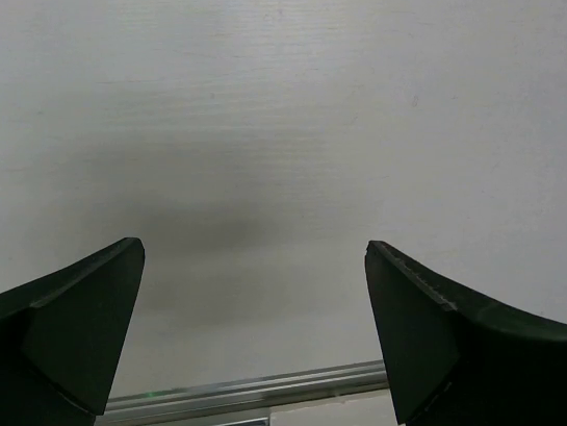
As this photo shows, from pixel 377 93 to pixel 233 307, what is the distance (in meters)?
0.169

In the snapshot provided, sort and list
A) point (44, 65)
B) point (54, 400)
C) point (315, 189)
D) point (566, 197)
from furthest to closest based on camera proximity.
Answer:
point (566, 197)
point (315, 189)
point (44, 65)
point (54, 400)

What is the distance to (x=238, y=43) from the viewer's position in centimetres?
21.5

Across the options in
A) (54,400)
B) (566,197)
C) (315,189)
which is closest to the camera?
(54,400)

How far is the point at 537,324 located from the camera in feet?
0.248

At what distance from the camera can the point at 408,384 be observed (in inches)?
4.23

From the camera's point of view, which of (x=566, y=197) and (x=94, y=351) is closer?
(x=94, y=351)

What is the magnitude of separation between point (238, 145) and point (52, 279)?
15.2 cm

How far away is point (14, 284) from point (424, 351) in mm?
250

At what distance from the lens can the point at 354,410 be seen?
1.138ft

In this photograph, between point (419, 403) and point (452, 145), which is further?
point (452, 145)

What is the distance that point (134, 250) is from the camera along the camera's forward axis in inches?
5.56

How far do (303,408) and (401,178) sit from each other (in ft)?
0.665

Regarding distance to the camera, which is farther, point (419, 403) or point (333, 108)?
point (333, 108)

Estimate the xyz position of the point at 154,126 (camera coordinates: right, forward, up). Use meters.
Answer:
(-0.072, 0.224, 0.048)

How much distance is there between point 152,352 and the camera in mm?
288

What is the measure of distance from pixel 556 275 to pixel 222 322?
265 millimetres

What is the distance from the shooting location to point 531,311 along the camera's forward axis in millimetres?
344

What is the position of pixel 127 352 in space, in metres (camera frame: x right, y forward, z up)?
(-0.110, 0.284, -0.098)

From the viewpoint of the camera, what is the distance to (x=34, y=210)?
229 mm

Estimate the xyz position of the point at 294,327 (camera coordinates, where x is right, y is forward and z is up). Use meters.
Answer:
(0.008, 0.303, -0.084)

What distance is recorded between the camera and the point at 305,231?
0.271 meters

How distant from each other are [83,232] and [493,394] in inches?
9.17
